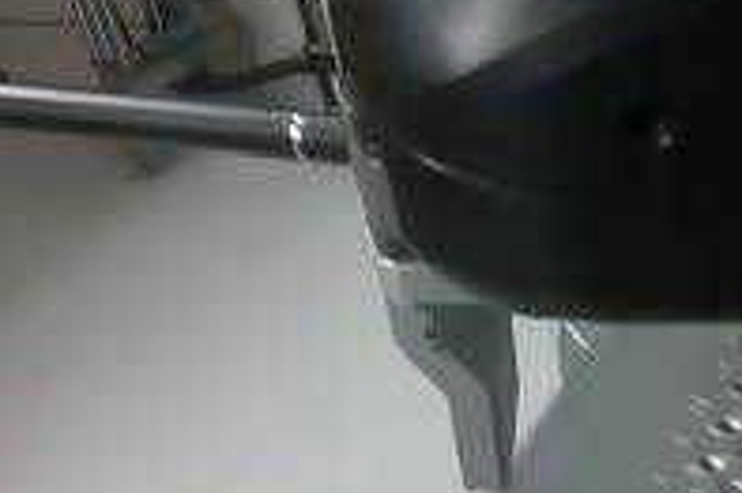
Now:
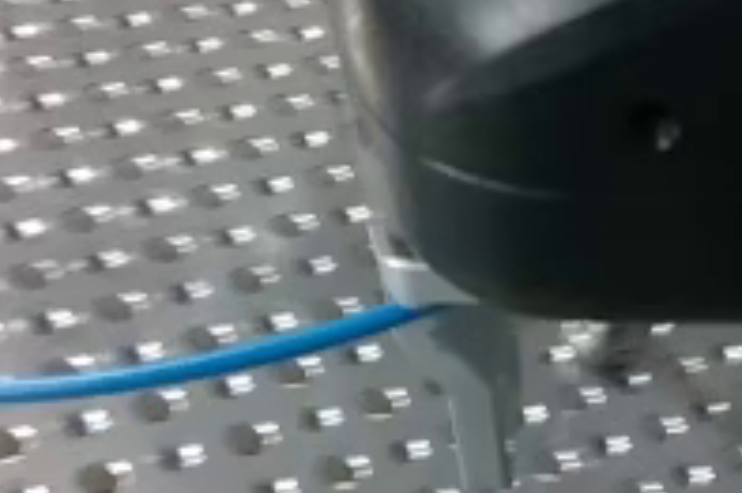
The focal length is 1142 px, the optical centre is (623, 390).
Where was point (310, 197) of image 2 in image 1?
out of view
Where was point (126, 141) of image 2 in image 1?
out of view
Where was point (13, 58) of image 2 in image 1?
out of view
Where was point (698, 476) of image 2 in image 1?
out of view
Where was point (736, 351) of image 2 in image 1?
out of view
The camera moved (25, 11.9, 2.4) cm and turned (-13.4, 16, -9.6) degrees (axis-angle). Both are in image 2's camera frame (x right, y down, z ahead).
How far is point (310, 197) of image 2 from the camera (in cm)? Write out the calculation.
In image 1: out of view, so can't triangulate
Depth ~ 28.3 cm
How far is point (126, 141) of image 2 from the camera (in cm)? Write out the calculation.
In image 1: out of view, so can't triangulate
Depth ~ 28.0 cm
